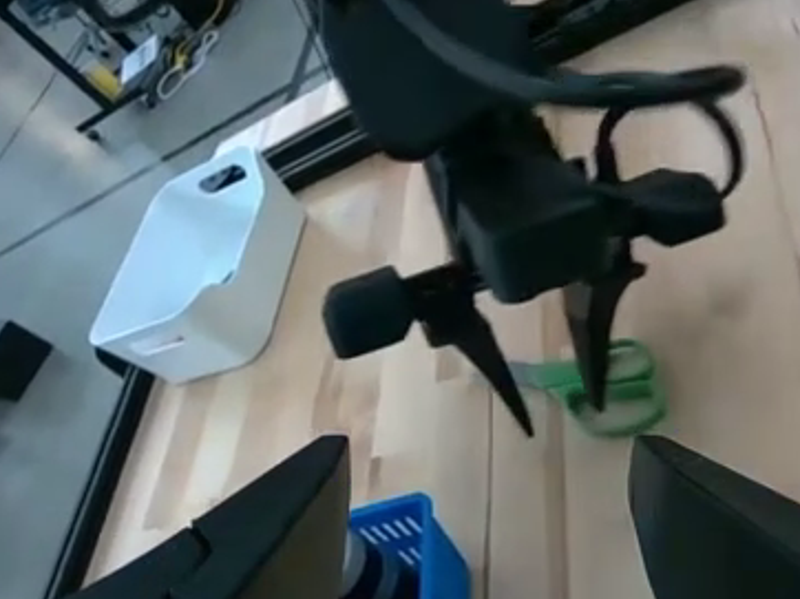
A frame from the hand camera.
Operator: If the image were cropped to keep only x < width / 2, would the scissors be cut out?
Robot: Yes.
Operator: Would at least one of these be false in the camera view: 'the scissors is right of the gripper', 'the gripper is left of the scissors'?
Robot: No.
